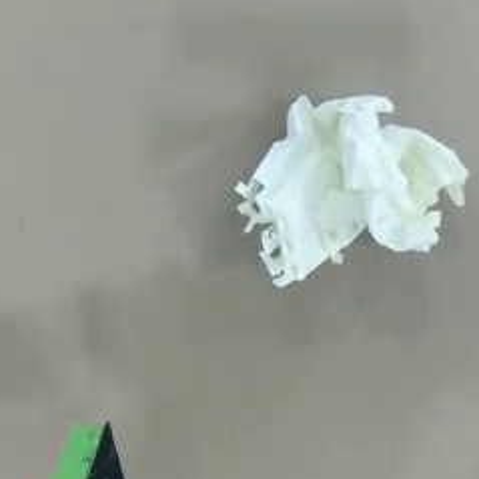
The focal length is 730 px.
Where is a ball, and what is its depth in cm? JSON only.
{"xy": [347, 187], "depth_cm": 23.2}
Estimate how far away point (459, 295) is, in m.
0.263
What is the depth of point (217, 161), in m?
0.248
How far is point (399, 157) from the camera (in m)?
0.235
